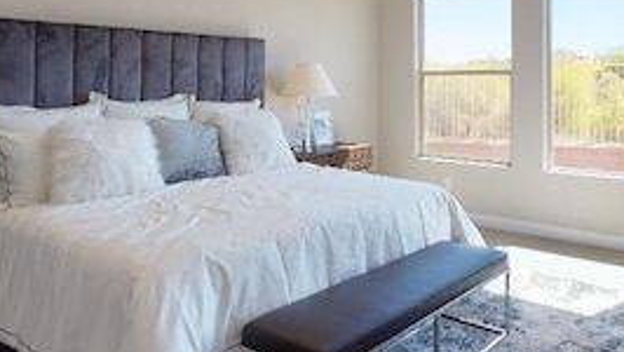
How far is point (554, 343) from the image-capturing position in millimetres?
2688

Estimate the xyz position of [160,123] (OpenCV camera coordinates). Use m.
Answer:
(-0.80, -0.32, 3.64)

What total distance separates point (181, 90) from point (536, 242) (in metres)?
2.88

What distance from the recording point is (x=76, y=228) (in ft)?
8.73

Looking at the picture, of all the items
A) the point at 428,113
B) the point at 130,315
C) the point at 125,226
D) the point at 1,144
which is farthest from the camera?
the point at 428,113

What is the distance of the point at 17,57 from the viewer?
363 cm

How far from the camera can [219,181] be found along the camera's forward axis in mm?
3478

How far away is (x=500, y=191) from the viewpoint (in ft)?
15.8

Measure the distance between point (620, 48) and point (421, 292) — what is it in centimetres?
296

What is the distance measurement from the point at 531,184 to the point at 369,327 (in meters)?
3.03

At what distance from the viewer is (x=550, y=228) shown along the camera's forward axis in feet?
14.6

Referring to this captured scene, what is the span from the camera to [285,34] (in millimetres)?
4934

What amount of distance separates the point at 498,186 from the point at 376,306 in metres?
3.00

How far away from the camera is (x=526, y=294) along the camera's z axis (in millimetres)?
3346

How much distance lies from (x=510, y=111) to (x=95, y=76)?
3.07 metres

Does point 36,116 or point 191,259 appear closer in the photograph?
point 191,259

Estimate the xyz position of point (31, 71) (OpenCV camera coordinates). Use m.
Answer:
(-1.47, -0.61, 3.68)

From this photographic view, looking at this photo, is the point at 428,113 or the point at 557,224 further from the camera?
the point at 428,113

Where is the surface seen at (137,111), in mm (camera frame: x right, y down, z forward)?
(-970, -408, 3819)

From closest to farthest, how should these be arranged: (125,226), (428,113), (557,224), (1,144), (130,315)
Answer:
(130,315)
(125,226)
(1,144)
(557,224)
(428,113)

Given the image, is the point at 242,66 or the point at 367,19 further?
the point at 367,19

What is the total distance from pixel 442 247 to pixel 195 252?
1194 millimetres

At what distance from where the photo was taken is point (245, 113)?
4.03 metres
